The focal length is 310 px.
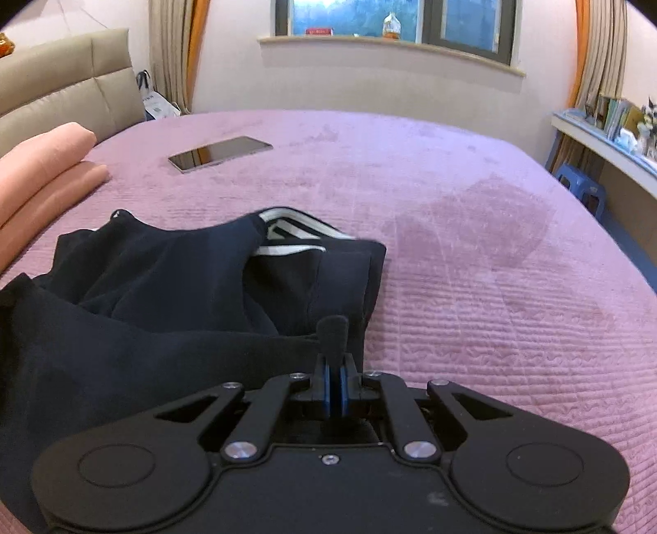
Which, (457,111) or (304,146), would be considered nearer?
(304,146)

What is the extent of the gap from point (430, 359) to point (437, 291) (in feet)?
0.321

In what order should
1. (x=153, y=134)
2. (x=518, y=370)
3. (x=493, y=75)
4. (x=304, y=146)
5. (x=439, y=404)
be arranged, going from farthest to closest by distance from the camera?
(x=493, y=75) > (x=153, y=134) > (x=304, y=146) > (x=518, y=370) > (x=439, y=404)

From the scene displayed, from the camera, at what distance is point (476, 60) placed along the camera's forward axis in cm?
136.0

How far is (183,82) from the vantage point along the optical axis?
1.608 meters

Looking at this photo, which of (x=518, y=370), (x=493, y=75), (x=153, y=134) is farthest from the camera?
(x=493, y=75)

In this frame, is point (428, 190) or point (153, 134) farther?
point (153, 134)

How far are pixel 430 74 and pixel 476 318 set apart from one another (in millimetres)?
1871

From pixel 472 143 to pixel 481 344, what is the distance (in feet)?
2.927

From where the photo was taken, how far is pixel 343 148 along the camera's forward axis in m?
0.721

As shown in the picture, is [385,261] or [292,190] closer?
[385,261]

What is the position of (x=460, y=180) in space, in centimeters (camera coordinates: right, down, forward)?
(28.6, -23.6, 60.2)

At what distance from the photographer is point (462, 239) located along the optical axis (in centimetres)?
41.9

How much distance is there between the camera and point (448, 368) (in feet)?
0.849

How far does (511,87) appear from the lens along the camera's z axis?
1.410 metres

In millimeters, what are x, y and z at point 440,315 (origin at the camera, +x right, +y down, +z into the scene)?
(116, 30, 308)

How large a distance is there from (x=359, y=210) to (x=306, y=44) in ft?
5.749

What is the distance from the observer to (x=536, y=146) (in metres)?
1.599

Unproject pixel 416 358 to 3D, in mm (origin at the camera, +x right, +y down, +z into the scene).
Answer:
(79, 66, 268)

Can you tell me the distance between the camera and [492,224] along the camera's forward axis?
18.28 inches

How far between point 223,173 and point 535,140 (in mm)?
2069

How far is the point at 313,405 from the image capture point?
0.090 m

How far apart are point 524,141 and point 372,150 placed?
5.418 feet
